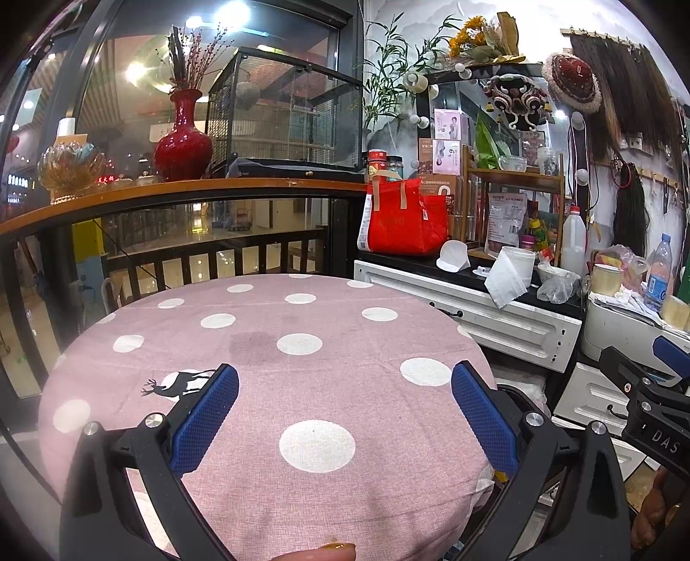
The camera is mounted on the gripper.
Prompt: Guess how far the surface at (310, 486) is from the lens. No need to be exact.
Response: 0.17 m

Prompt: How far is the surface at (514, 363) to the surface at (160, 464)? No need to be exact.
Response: 0.90 m

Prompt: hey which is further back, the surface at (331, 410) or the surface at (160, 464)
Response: The surface at (331, 410)

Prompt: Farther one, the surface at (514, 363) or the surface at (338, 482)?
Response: The surface at (514, 363)

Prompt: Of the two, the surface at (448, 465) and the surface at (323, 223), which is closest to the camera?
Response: The surface at (448, 465)

